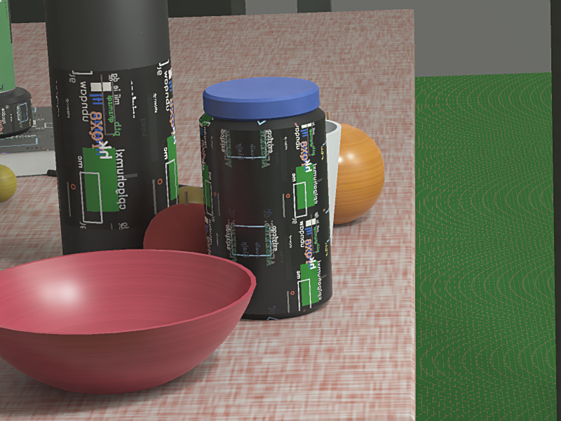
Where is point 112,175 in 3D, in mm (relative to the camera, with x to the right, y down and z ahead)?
(-119, -25, 1524)

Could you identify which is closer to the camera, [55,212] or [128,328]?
[128,328]

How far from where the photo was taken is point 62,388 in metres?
1.305

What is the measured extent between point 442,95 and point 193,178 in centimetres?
390.5

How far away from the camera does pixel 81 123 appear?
59.80 inches

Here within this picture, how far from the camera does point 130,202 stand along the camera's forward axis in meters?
1.531

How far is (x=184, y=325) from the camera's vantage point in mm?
1263

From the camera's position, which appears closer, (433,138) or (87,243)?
(87,243)

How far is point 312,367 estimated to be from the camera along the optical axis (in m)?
1.340

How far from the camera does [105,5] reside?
149.4cm

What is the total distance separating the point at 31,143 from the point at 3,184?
132mm

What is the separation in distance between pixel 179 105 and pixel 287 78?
2.289 feet

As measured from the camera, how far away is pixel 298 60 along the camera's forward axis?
2.366 metres

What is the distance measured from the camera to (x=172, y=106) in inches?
61.09

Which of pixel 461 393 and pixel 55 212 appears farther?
pixel 461 393

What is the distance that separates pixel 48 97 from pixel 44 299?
2.783 feet

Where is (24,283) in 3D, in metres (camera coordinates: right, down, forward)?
(-0.167, 0.047, 1.396)
